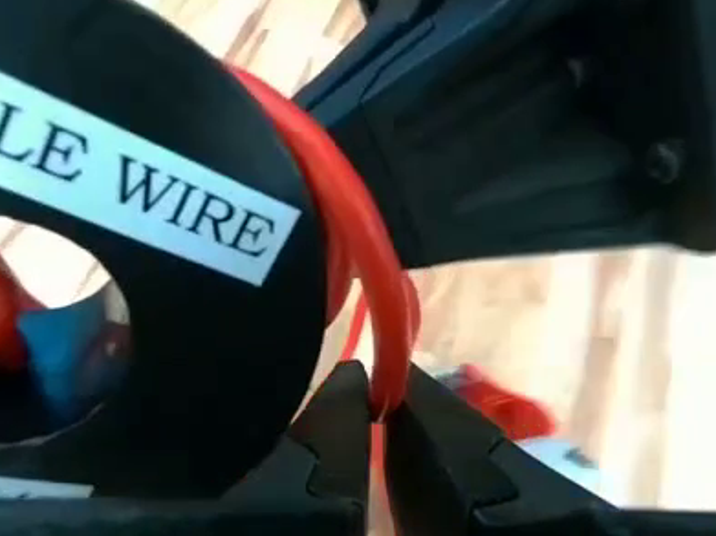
- Find the depth of point (90, 372). I need it in inches. Use a full sentence.
- The depth of point (90, 372) is 2.3 inches.
- Is it point (238, 394) or point (694, 381) that's farther from the camera? Use a full sentence.
- In terms of distance to the camera, between point (238, 394) and point (694, 381) the larger belongs to point (694, 381).
- What depth does the camera see point (411, 176) at? I need it in inches. Use a full sentence.
- Seen from the camera, point (411, 176) lies at a depth of 3.3 inches.
- Give me the range from the camera to point (200, 449). I need it in inches. Use a full sentence.
- Point (200, 449) sits 2.5 inches from the camera.
- Checking: how far is point (517, 238) from my camera right now? I need it in inches. Use a full sentence.
- In camera coordinates, point (517, 238) has a depth of 3.6 inches.
- What is the distance between the camera and point (564, 203)? I need it in inches. Use a full sentence.
- Looking through the camera, point (564, 203) is about 3.6 inches away.
